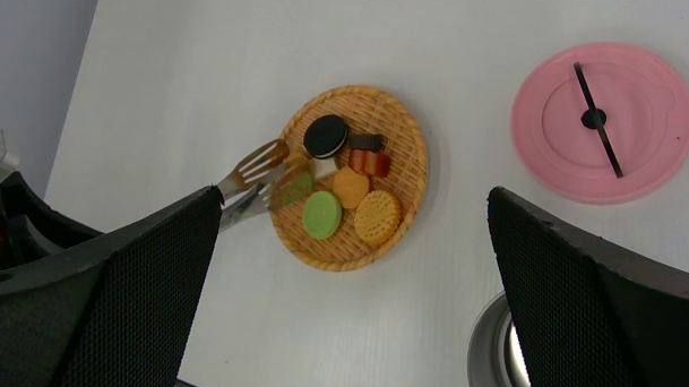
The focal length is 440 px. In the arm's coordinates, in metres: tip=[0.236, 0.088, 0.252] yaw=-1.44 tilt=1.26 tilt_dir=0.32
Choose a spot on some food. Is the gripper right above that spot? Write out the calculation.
Food: pixel (368, 162)
Spot straight below the gripper: (509, 244)
Offset right in the picture ≈ -0.109 m
Offset up in the picture ≈ 0.075 m
Picture right, in the arm's axes = (cos(yaw), sin(yaw)) = (cos(-1.44), sin(-1.44)) = (0.130, -0.991)
Picture up, in the arm's axes = (-sin(yaw), cos(yaw)) = (0.991, 0.130)
Move = offset right · picture right + offset up · picture up = -0.109 · (0.130, -0.991) + 0.075 · (0.991, 0.130) = (0.060, 0.118) m
Target = tip + move = (0.236, 0.088) + (0.060, 0.118) = (0.296, 0.206) m
Distance to move = √(0.060² + 0.118²) = 0.132 m
Lined up (within 0.02 m)? 0.132 ≥ 0.02, so no
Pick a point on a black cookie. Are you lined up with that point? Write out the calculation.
Black cookie: pixel (325, 136)
Spot straight below the gripper: (509, 244)
Offset right in the picture ≈ -0.156 m
Offset up in the picture ≈ 0.107 m
Picture right, in the arm's axes = (cos(yaw), sin(yaw)) = (cos(-1.44), sin(-1.44)) = (0.130, -0.991)
Picture up, in the arm's axes = (-sin(yaw), cos(yaw)) = (0.991, 0.130)
Move = offset right · picture right + offset up · picture up = -0.156 · (0.130, -0.991) + 0.107 · (0.991, 0.130) = (0.086, 0.169) m
Target = tip + move = (0.236, 0.088) + (0.086, 0.169) = (0.322, 0.257) m
Distance to move = √(0.086² + 0.169²) = 0.190 m
Lined up (within 0.02 m)? 0.190 ≥ 0.02, so no
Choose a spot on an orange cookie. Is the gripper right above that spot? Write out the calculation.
Orange cookie: pixel (351, 187)
Spot straight below the gripper: (509, 244)
Offset right in the picture ≈ -0.137 m
Offset up in the picture ≈ 0.058 m
Picture right, in the arm's axes = (cos(yaw), sin(yaw)) = (cos(-1.44), sin(-1.44)) = (0.130, -0.991)
Picture up, in the arm's axes = (-sin(yaw), cos(yaw)) = (0.991, 0.130)
Move = offset right · picture right + offset up · picture up = -0.137 · (0.130, -0.991) + 0.058 · (0.991, 0.130) = (0.040, 0.143) m
Target = tip + move = (0.236, 0.088) + (0.040, 0.143) = (0.276, 0.231) m
Distance to move = √(0.040² + 0.143²) = 0.148 m
Lined up (within 0.02 m)? 0.148 ≥ 0.02, so no
